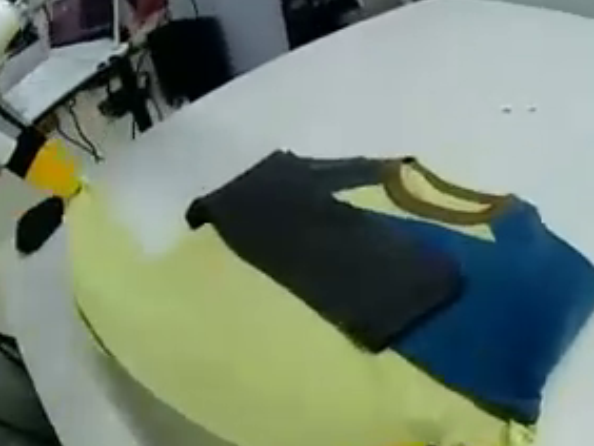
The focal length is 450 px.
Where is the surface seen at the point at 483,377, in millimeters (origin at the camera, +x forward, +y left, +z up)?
(250, -114, -99)

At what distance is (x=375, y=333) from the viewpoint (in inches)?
11.64

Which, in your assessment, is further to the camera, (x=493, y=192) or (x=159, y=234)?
(x=159, y=234)

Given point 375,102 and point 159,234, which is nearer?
point 159,234

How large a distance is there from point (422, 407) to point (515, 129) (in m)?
0.364

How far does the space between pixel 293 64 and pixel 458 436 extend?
2.290 feet

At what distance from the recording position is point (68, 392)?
0.334m

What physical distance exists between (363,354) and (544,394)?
4.86 inches

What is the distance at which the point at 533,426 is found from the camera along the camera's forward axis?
0.218 m

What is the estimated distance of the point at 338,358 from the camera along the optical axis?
0.287 metres

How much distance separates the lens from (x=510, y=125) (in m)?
0.475

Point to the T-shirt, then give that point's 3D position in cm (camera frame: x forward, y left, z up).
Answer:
(260, 329), at (31.5, 2.9, -7.5)

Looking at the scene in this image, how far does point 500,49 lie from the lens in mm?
679

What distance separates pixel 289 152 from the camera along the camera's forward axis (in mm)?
509

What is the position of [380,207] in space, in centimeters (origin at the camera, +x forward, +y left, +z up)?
(40.2, -7.6, 1.4)

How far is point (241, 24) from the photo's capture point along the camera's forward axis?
232.0cm

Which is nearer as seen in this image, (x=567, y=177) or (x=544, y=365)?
(x=544, y=365)

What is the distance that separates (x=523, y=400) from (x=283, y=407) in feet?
0.484
